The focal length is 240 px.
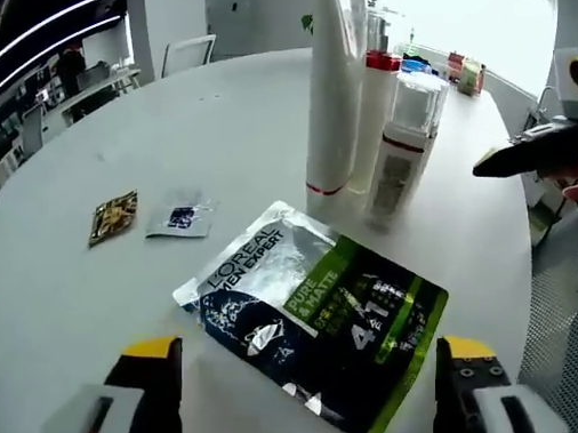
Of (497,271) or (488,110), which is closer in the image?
(497,271)

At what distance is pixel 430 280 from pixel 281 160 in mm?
193

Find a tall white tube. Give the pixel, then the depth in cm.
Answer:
(337, 73), 11.1 cm

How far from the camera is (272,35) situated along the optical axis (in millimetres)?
2296

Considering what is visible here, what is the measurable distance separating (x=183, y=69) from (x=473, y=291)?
1.33m

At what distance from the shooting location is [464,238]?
0.18 meters

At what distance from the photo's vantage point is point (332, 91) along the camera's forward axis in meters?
0.12

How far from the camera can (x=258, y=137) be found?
306 millimetres

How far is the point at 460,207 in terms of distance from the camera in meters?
0.21

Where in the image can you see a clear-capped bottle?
[402, 130]

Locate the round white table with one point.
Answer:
[80,302]

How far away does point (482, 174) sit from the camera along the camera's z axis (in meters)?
0.15

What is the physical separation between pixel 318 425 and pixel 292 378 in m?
0.03

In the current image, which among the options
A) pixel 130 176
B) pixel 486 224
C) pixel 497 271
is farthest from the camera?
pixel 130 176

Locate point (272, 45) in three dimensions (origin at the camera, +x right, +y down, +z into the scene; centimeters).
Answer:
(-22.8, -208.5, 238.2)

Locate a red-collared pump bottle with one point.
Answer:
(375, 107)

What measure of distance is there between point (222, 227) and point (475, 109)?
0.84 metres

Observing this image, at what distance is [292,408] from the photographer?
101 mm

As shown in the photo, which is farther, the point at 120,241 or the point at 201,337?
the point at 120,241

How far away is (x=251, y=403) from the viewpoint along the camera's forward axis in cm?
10.3

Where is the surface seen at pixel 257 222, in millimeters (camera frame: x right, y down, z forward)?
(-26, 5, 198)
